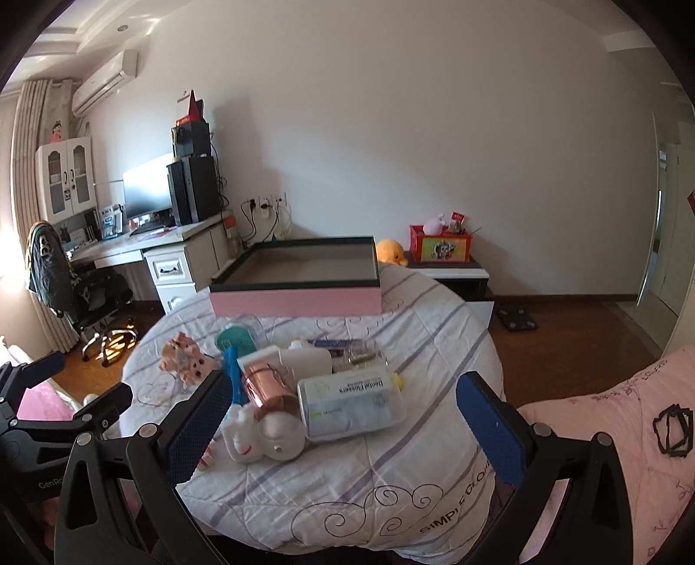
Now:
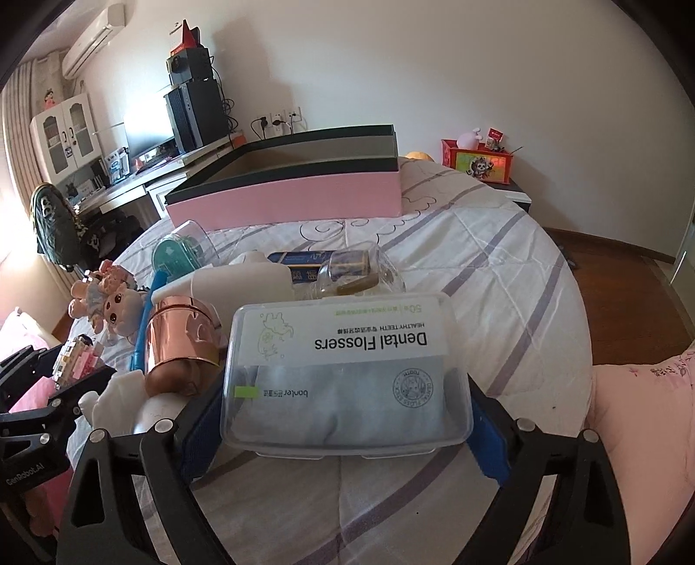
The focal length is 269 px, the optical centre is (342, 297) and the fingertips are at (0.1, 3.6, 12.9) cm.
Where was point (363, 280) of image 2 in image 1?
[365, 356]
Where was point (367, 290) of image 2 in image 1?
[367, 361]
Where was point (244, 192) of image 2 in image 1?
[273, 295]
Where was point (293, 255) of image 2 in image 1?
[321, 341]
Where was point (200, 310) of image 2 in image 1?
[275, 369]
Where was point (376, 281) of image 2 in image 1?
[373, 356]
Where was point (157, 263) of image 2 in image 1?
[220, 339]
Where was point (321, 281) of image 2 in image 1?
[345, 357]
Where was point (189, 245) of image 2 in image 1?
[251, 331]
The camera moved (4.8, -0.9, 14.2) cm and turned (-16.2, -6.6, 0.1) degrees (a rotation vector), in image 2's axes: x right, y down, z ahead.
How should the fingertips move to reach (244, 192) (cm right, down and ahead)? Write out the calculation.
Same point in image 1: (273, 295)
Lens distortion: too large to triangulate
Depth by eye ≈ 24.9 cm
Right of the camera ≈ -10.2 cm
Down from the camera ≈ -10.9 cm
From the fingertips = (right, down, depth) − fingertips = (-10.2, -10.9, 24.9) − (0.1, 3.6, 12.9) = (-10.3, -14.5, 12.0) cm
Between the fingers? no
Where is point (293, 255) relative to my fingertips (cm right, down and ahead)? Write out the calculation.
Same point in image 1: (321, 341)
Lens distortion: small
Corrected for the turn = (321, 341) rotated by (16.2, 6.6, -0.1) degrees = (352, 264)
Parallax in x = 352 − 293 = 59 px
Pixels from centre = 352 − 342 = 10 px
Depth = (focal length × move right − pixels from centre × move ahead) / parallax = (269 × 4.8 − 10 × 14.2) / 59 = (1291.2 − 142) / 59 = 1149.2 / 59 = 19.5 cm
Right of the camera ≈ -3.7 cm
Down from the camera ≈ -3.1 cm
From the fingertips = (right, down, depth) − fingertips = (-3.7, -3.1, 19.5) − (0.1, 3.6, 12.9) = (-3.8, -6.7, 6.6) cm
Between the fingers? no
